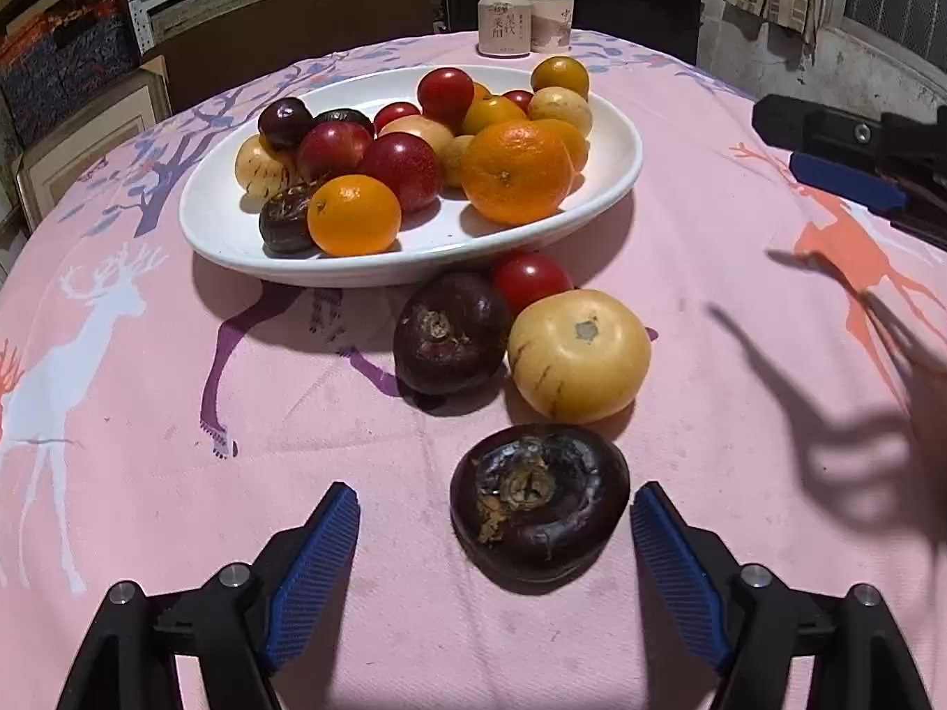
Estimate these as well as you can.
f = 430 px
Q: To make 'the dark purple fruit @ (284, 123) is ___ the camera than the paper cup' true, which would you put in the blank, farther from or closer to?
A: closer to
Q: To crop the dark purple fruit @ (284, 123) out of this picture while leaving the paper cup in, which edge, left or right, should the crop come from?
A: left
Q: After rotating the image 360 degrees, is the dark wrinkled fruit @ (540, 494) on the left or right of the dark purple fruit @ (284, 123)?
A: right
